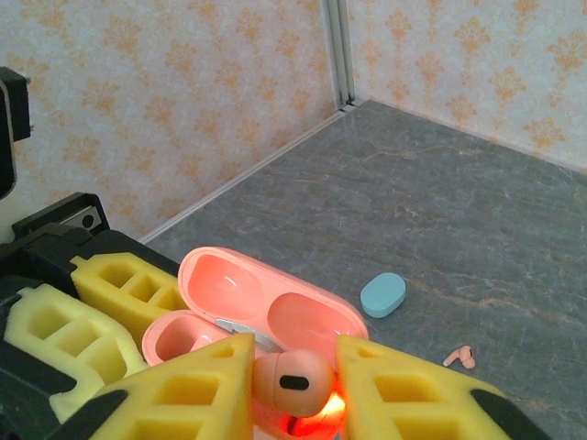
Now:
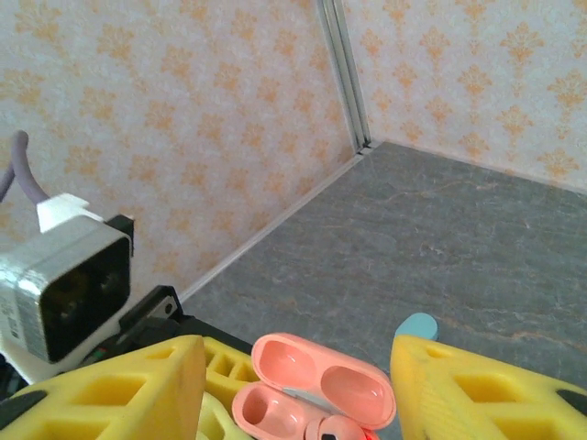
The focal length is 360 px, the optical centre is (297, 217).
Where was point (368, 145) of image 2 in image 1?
[351, 102]
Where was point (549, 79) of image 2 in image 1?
[551, 38]
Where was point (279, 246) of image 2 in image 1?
[247, 196]
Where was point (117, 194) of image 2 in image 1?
[69, 121]
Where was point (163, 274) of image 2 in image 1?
[119, 217]
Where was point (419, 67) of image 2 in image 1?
[415, 16]
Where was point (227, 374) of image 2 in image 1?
[146, 299]
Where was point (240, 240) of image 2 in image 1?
[207, 189]
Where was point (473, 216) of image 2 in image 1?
[453, 181]
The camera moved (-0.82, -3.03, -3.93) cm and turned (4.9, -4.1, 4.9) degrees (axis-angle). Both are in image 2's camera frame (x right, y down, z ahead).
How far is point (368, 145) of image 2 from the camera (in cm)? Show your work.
In image 1: (351, 102)
Lens distortion: small
With the camera's turn undone = (351, 102) rotated by (-4.9, 4.1, -4.9) degrees = (367, 129)
Parallax in y = 129 − 145 = -16 px
Pixels from centre = 129 − 217 = -88 px
Depth = (focal length × move down − pixels from centre × move ahead) / parallax = (360 × (-3.03) − (-88) × (-3.93)) / (-16) = (-1090.8 − 345.84) / (-16) = -1436.64 / (-16) = 89.8 cm
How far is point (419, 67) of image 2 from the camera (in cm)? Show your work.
In image 1: (415, 16)
Lens distortion: small
With the camera's turn undone = (415, 16) rotated by (-4.9, 4.1, -4.9) degrees = (422, 40)
Parallax in y = 40 − 67 = -27 px
Pixels from centre = 40 − 217 = -177 px
Depth = (focal length × move down − pixels from centre × move ahead) / parallax = (360 × (-3.03) − (-177) × (-3.93)) / (-27) = (-1090.8 − 695.61) / (-27) = -1786.41 / (-27) = 66.2 cm
